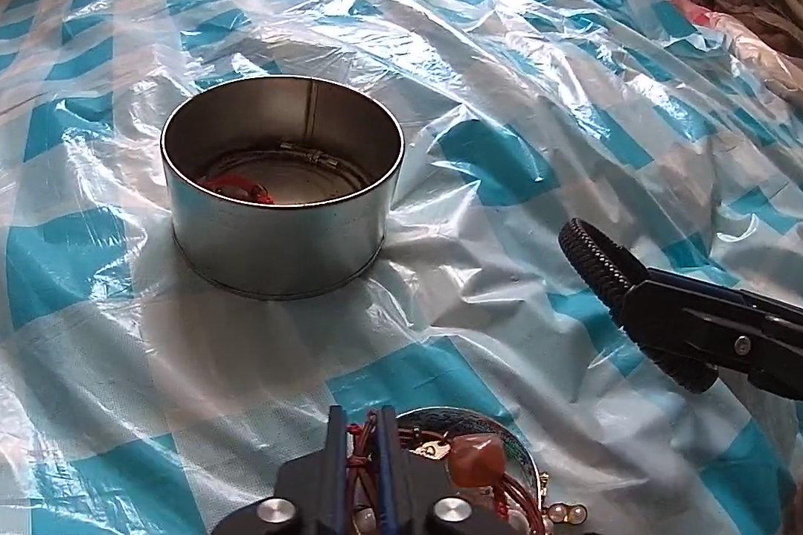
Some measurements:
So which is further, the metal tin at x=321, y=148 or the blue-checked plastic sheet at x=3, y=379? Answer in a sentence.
Between the metal tin at x=321, y=148 and the blue-checked plastic sheet, the one lying at greater depth is the metal tin.
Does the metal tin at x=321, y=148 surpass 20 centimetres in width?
nope
